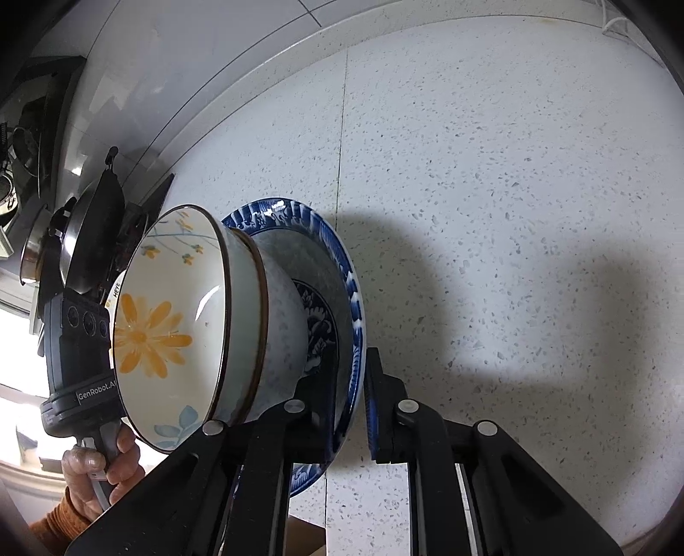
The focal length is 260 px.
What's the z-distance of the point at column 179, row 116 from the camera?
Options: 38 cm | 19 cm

38 cm

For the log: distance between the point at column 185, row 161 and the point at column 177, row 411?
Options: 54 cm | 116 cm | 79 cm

54 cm

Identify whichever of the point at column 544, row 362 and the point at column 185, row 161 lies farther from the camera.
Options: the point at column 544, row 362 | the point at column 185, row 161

the point at column 185, row 161

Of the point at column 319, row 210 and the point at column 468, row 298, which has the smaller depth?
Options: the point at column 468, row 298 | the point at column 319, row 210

the point at column 468, row 298

